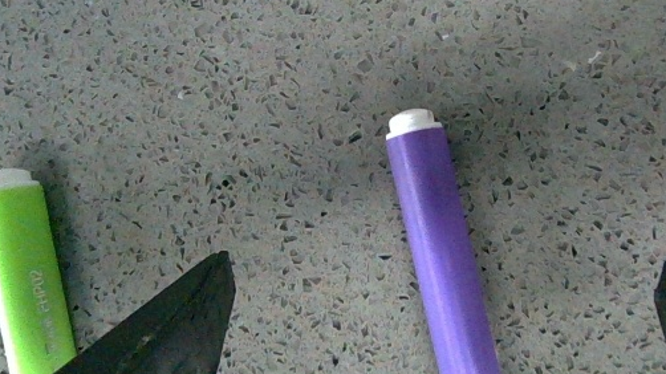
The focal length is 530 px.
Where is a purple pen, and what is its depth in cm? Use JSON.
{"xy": [419, 153], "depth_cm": 13.2}
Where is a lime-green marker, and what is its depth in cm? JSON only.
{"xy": [27, 288], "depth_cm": 14.2}
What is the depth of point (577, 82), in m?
0.143
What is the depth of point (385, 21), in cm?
14.8
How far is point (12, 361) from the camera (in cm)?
14.0
